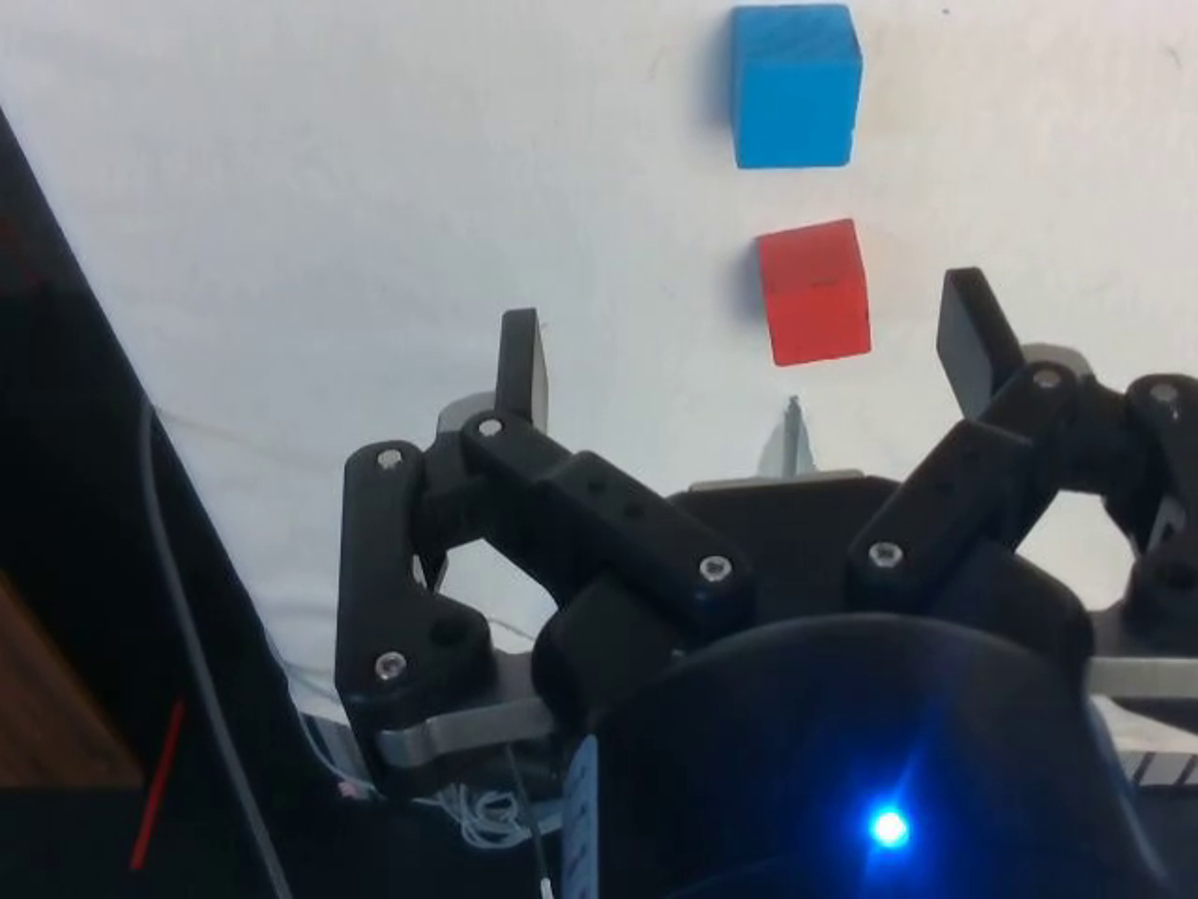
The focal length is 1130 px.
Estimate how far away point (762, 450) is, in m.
0.699
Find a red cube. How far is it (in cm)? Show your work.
Location: (815, 293)
Endpoints: (805, 227), (824, 359)
Apparent size = √((824 − 805)² + (359 − 227)²) = 133 px
Actual size ≈ 6.7 cm
Depth = focal length × actual size ÷ apparent size = 1130 × 6.7 ÷ 133 = 56.9 cm
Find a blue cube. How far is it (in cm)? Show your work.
Location: (796, 85)
Endpoints: (729, 88), (860, 85)
Apparent size = √((860 − 729)² + (88 − 85)²) = 131 px
Actual size ≈ 5.4 cm
Depth = focal length × actual size ÷ apparent size = 1130 × 5.4 ÷ 131 = 46.6 cm
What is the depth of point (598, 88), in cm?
52.5
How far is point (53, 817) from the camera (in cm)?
112.9
